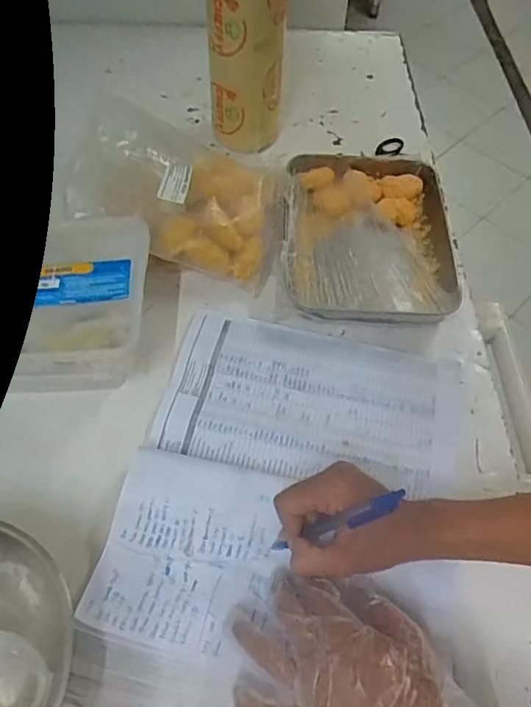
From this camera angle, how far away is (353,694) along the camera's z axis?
0.363 m

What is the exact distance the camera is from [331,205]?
0.702m

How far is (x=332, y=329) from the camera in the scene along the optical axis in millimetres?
619

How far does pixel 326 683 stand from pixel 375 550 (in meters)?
0.101

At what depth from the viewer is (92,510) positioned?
0.549 m

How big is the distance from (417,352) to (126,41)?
71.1 centimetres

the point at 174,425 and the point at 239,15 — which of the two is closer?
the point at 174,425

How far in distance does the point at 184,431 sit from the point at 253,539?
4.88 inches

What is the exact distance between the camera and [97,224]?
0.576 metres

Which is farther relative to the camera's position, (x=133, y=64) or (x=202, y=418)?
(x=133, y=64)

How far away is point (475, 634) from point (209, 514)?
245mm

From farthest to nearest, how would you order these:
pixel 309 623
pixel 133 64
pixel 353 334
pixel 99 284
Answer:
pixel 133 64 > pixel 353 334 > pixel 99 284 > pixel 309 623

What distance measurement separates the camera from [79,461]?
0.573m

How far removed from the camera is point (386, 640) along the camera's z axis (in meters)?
0.383

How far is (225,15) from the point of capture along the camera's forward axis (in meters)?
0.642

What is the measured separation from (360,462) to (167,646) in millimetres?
233

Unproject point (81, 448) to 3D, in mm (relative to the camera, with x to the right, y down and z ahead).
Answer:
(-192, 99, 579)

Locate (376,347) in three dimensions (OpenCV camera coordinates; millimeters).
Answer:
(122, -7, 610)

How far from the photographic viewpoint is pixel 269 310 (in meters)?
0.637

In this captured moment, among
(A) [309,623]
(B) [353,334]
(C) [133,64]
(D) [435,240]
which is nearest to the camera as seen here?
(A) [309,623]

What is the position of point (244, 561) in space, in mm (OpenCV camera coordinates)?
(-18, 181, 480)

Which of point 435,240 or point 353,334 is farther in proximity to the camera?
point 435,240

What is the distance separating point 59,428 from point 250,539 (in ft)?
0.782
